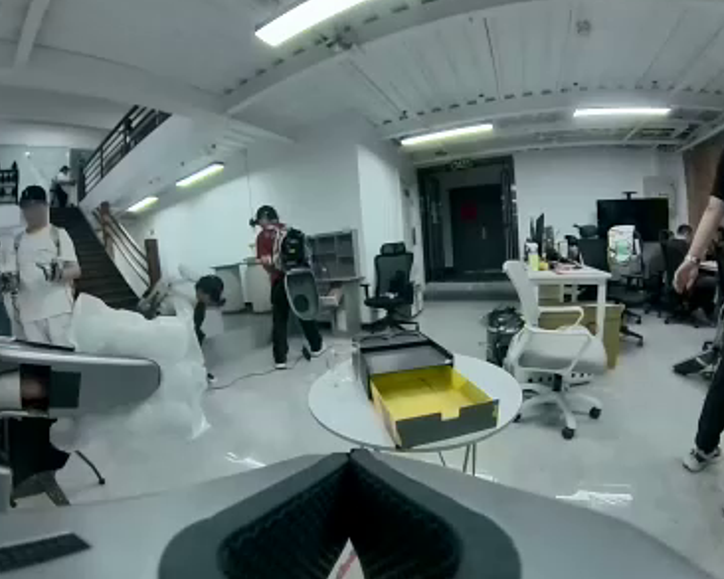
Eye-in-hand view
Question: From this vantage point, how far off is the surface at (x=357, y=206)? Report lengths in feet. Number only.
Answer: 12.0

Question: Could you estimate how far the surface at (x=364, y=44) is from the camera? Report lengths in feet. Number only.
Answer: 6.6

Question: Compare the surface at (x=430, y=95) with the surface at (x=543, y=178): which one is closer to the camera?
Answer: surface at (x=430, y=95)

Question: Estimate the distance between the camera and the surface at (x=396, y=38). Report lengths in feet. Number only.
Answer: 6.4

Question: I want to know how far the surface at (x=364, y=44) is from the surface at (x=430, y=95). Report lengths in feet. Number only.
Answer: 5.2

